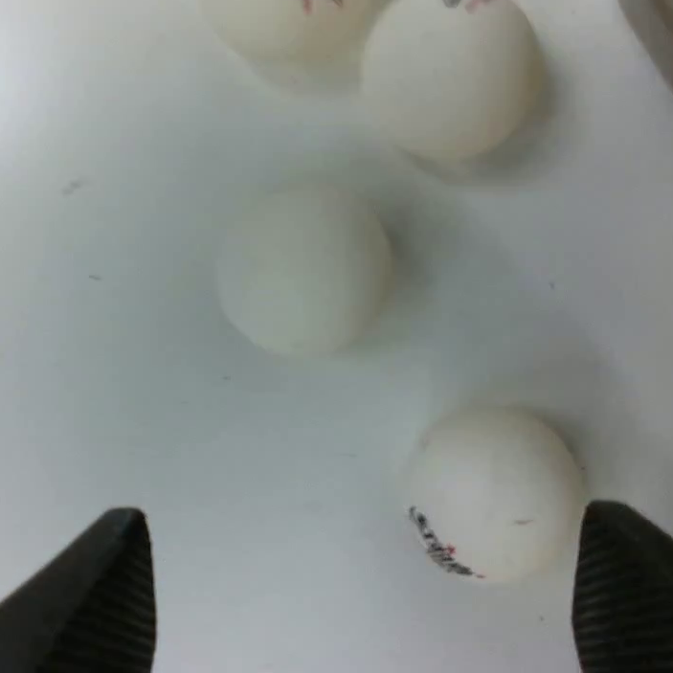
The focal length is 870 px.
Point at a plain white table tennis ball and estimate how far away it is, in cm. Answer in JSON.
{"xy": [495, 492], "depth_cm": 20.6}
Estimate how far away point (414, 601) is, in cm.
24.1
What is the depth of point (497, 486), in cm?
20.6
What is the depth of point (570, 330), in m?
0.24
